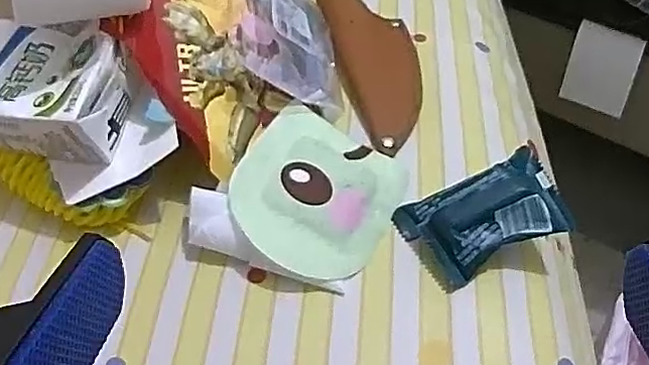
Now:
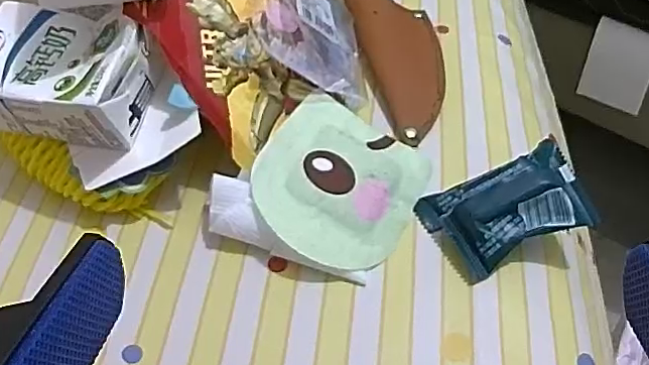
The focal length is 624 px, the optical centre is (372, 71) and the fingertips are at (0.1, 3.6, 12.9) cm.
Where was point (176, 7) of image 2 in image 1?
[152, 22]
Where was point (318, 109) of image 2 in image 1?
[295, 120]
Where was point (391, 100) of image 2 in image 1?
[368, 109]
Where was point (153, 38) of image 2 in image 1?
[130, 54]
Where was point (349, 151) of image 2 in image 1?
[326, 162]
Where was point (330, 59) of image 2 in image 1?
[306, 71]
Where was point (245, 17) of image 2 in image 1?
[221, 30]
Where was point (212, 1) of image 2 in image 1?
[187, 15]
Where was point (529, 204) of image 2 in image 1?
[505, 211]
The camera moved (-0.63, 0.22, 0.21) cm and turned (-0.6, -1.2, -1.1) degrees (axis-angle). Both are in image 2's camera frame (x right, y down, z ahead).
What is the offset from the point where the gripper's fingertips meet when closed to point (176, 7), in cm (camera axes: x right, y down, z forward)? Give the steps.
Same point in image 1: (152, 22)
Lens distortion: small
Without the rotation = (152, 22) rotated by (0.6, 1.2, 1.1) degrees = (167, 12)
Parallax in x = 167 − 176 = -9 px, too small to triangulate
Depth ≈ 30.4 cm
Right of the camera ≈ -9.9 cm
Down from the camera ≈ -3.2 cm
Offset = (right, down, depth) − fingertips = (-9.9, -3.2, 30.4) − (0.1, 3.6, 12.9) = (-10.0, -6.8, 17.5) cm
Would closing now pinch that exact spot? no
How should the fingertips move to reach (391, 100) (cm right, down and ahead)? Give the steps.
Same point in image 1: (368, 109)
Lens distortion: small
Without the rotation = (368, 109) rotated by (0.6, 1.2, 1.1) degrees = (380, 102)
Parallax in x = 380 − 391 = -11 px
Pixels from centre = 380 − 372 = 8 px
Depth = (focal length × move right − pixels from centre × move ahead) ÷ parallax = (624 × (-0.63) − 8 × 0.21) ÷ (-11) = (-393.12 − 1.68) ÷ (-11) = -394.8 ÷ (-11) = 35.9 cm
Right of the camera = (x − centre x) × depth ÷ focal length = (391 − 372) × 35.9 ÷ 624 = 1.1 cm
Down from the camera = (y − centre y) × depth ÷ focal length = (100 − 71) × 35.9 ÷ 624 = 1.7 cm
Offset = (right, down, depth) − fingertips = (1.1, 1.7, 35.9) − (0.1, 3.6, 12.9) = (1.0, -1.9, 23.0) cm
Would closing now pinch that exact spot? no
